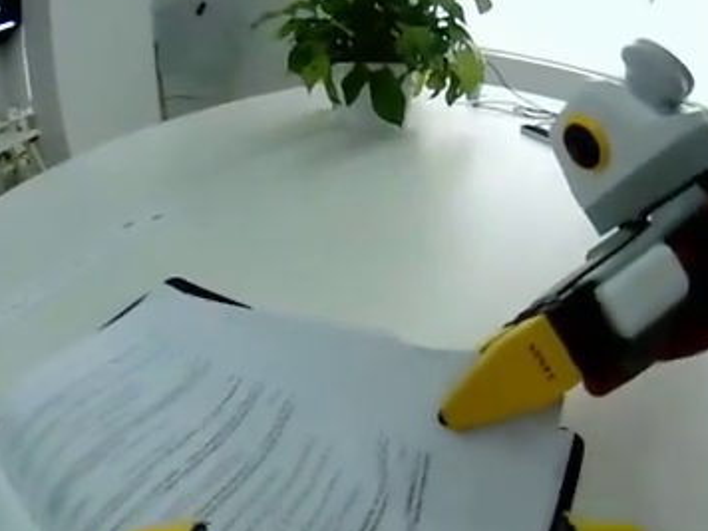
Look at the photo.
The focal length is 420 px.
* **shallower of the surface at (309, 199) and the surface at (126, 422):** the surface at (126, 422)
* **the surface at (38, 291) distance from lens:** 0.325 meters
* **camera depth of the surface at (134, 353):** 0.243 meters
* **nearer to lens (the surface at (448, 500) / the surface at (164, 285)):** the surface at (448, 500)
